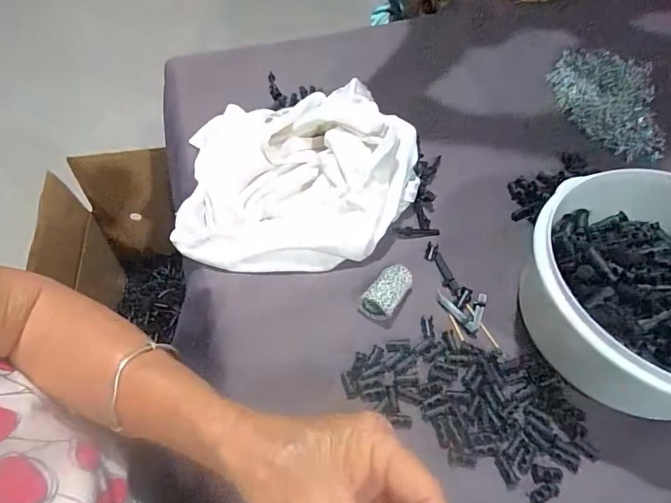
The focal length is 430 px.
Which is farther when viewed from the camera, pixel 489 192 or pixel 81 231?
pixel 81 231

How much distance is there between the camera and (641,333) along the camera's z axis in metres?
0.241

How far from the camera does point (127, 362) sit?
0.851 ft

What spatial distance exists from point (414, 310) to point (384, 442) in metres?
0.124

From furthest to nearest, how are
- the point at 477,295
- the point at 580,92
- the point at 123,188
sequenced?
the point at 123,188 > the point at 580,92 > the point at 477,295

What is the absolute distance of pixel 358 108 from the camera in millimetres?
367

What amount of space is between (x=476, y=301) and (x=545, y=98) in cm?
26.7

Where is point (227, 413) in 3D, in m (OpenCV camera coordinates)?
(-0.057, 0.086, 0.228)

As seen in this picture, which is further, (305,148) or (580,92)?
(580,92)

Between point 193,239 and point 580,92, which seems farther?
point 580,92

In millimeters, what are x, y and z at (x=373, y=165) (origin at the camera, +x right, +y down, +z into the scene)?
(29, -66, 330)

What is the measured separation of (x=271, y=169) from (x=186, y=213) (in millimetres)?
79

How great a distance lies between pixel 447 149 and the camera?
42.4 centimetres

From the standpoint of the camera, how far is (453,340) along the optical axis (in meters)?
0.307

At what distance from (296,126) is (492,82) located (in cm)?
24.1

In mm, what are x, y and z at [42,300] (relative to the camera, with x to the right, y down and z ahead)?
(-192, 32, 282)

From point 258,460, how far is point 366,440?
2.12 inches

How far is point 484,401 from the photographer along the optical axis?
11.03 inches

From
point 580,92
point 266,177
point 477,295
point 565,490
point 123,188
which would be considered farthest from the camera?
point 123,188

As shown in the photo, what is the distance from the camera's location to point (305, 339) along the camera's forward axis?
31.1 cm

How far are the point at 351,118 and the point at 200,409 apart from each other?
9.96 inches

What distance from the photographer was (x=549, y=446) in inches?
10.47

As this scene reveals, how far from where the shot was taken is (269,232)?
0.341 m
